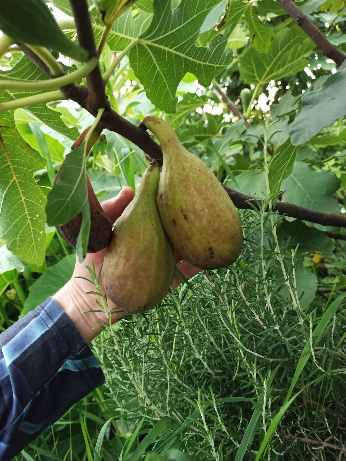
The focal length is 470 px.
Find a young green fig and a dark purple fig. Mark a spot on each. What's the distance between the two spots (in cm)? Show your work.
Young green fig: pixel (195, 204), depth: about 34.2 cm
Dark purple fig: pixel (96, 212), depth: about 35.9 cm
Difference in the image plane: about 7.5 cm
Depth difference = 35.9 - 34.2 = 1.7 cm
Straight-line distance = sqrt(difference in the image plane^2 + depth difference^2) = sqrt(7.5^2 + 1.7^2) = 7.7 cm
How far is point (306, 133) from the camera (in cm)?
33.4
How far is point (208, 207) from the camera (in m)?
0.342
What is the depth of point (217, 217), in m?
0.341
